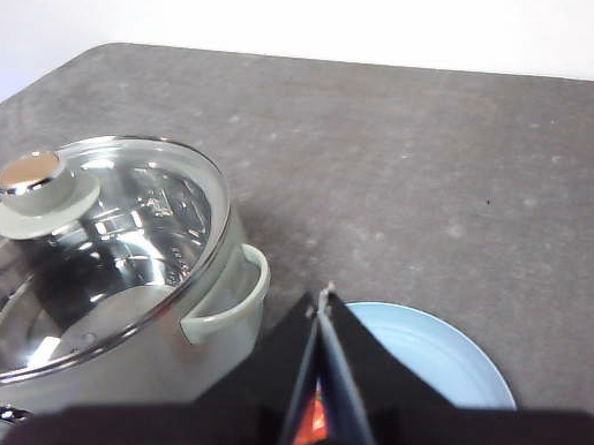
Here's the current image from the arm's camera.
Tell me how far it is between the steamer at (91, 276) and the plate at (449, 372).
32.3 centimeters
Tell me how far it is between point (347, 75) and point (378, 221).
34.4 centimeters
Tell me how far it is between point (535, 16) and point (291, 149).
36.9 centimeters
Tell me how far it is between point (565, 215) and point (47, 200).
45.4 centimeters
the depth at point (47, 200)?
Approximately 33.6 centimeters.
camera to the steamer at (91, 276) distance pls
It's roughly 48.7 centimeters from the lens.
